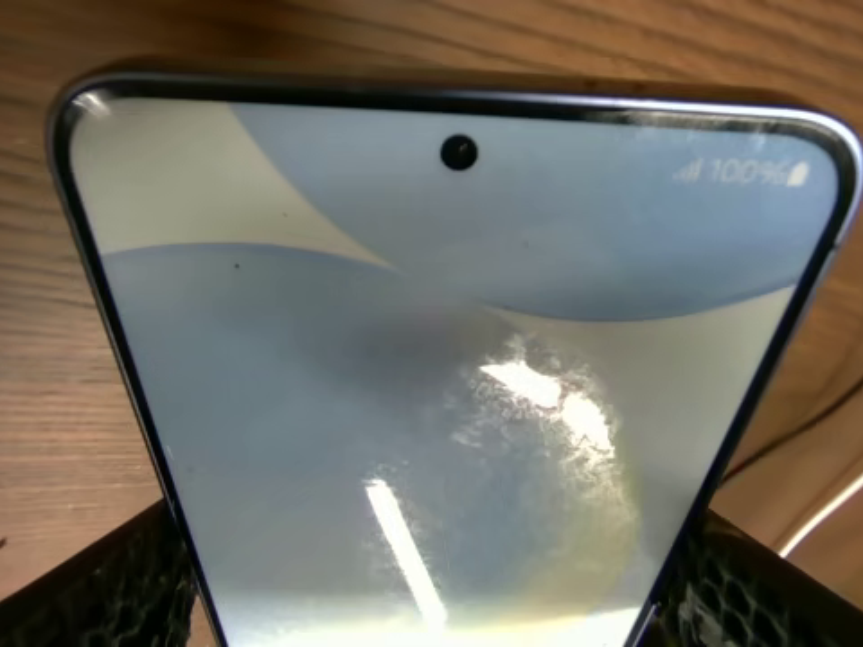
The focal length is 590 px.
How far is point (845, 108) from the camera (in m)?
0.21
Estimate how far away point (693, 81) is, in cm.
18.1
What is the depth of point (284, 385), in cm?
6.8
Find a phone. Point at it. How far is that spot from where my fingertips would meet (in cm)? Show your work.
Where the fingertips would meet: at (437, 531), depth ≈ 9.5 cm
Phone: at (455, 279), depth ≈ 6.0 cm
Ahead = object depth - fingertip depth = 6.0 - 9.5 = -3.5 cm
Right of the fingertips ≈ 0.2 cm
Down from the fingertips ≈ -3.8 cm
Total distance = √(ahead² + right² + down²) = √((-3.5)² + 0.2² + (-3.8)²) = 5.2 cm
